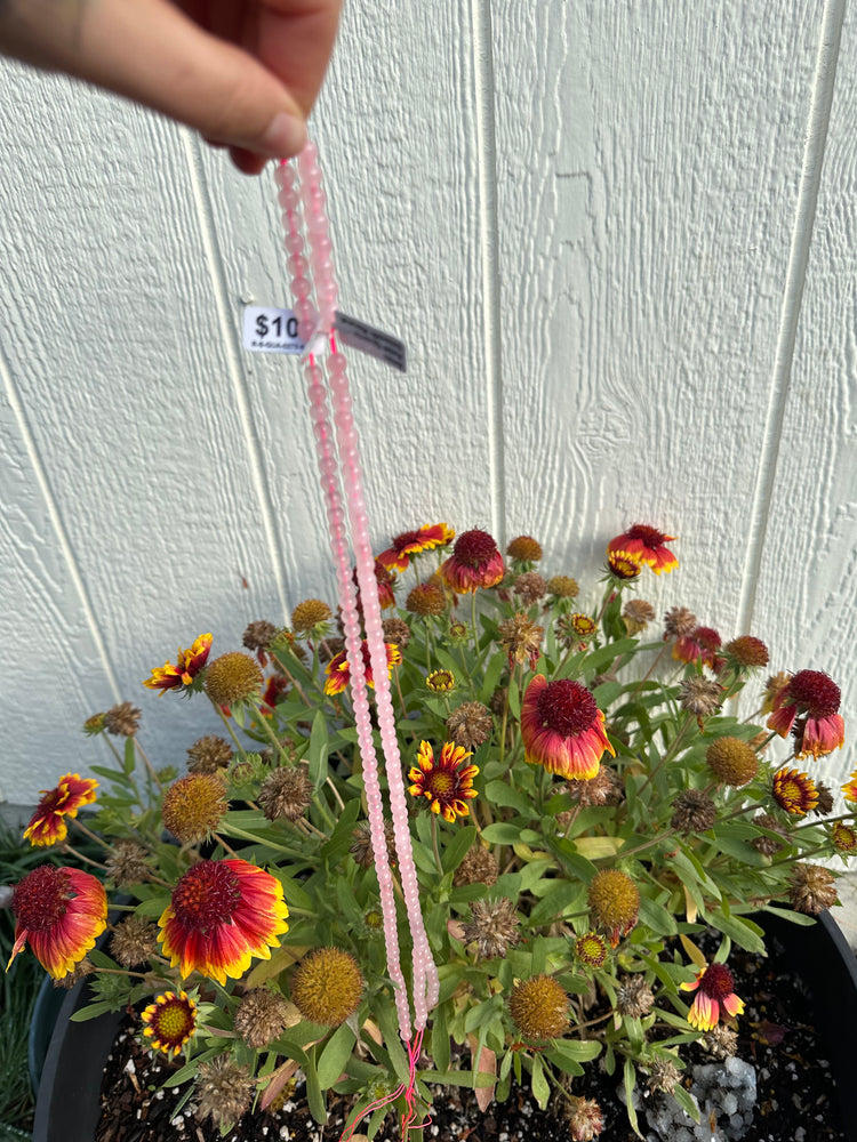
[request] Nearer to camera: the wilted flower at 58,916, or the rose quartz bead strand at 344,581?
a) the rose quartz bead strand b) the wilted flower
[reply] a
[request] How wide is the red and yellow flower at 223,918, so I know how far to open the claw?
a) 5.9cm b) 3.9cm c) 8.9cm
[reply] a
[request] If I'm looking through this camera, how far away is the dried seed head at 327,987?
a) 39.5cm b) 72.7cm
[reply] a
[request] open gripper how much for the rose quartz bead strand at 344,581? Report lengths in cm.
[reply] 0.6cm
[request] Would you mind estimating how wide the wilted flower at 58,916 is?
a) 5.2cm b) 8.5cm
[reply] a
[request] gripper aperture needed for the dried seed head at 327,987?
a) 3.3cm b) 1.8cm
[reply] a
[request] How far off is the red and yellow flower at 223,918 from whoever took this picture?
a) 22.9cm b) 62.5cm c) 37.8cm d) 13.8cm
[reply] c
